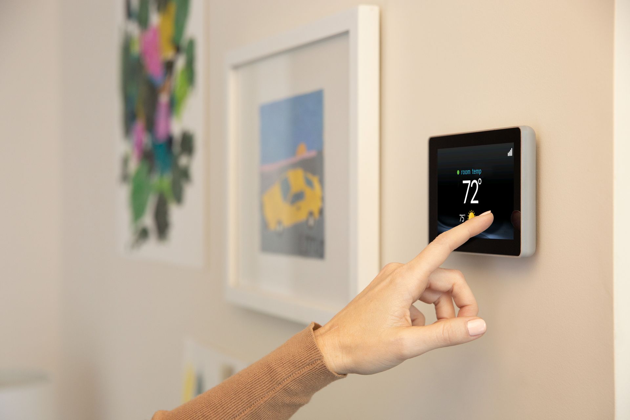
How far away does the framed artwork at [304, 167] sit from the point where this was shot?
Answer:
41.3 in
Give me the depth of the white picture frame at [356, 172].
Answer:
37.0 in
